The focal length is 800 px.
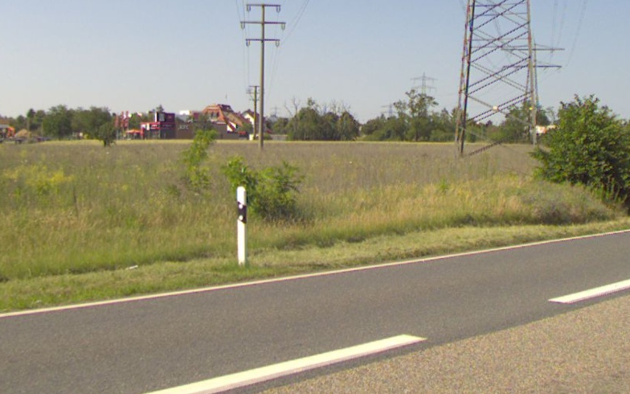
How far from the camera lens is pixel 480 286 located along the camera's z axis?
994 cm

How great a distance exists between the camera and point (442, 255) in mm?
13285

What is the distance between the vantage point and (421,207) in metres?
18.0

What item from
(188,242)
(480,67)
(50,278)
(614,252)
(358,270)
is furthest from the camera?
(480,67)

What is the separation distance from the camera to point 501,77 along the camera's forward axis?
226 ft

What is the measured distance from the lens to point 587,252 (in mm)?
13922

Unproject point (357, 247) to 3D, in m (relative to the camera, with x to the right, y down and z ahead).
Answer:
(0.73, 0.83, 14.15)

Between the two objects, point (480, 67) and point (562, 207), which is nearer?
point (562, 207)

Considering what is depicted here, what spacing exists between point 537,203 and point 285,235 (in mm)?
10148

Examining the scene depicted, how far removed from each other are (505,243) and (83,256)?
800cm

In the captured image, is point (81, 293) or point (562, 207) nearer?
point (81, 293)

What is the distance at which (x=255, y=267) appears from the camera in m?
11.1

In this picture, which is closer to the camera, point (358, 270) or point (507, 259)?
point (358, 270)

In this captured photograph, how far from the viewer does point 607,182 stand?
96.0 feet

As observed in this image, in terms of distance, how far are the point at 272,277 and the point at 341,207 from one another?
887 cm

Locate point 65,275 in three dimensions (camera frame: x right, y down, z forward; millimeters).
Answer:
(-3268, 983, 10322)

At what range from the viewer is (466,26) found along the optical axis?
64396 mm

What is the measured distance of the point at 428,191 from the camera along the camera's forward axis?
23555mm

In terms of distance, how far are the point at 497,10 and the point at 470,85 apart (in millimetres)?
8652

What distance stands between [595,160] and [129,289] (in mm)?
23572

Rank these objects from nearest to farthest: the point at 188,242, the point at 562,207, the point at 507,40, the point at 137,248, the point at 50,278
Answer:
the point at 50,278, the point at 137,248, the point at 188,242, the point at 562,207, the point at 507,40

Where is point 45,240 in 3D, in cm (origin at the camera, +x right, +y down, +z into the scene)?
(-447, 68, 1307)

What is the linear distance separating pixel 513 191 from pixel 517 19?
47327 mm
